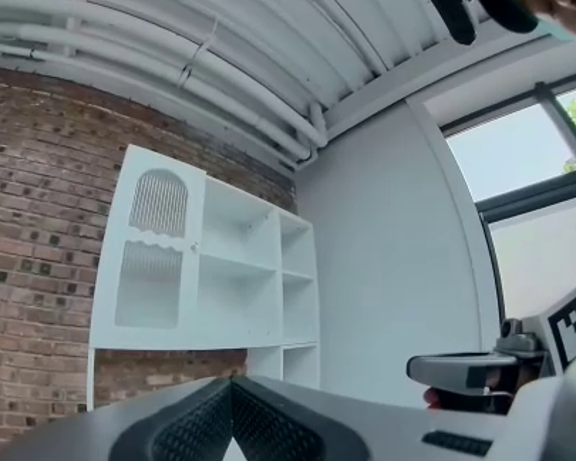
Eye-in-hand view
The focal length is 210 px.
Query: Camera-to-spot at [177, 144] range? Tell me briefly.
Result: It's about 110.3 cm away.
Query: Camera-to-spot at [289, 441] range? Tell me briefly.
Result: It's about 5.8 cm away.
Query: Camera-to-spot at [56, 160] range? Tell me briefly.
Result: It's about 56.7 cm away.
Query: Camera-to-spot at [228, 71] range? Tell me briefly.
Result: It's about 96.6 cm away.
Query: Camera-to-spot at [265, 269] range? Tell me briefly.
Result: It's about 90.0 cm away.
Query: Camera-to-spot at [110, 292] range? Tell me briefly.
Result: It's about 40.0 cm away.
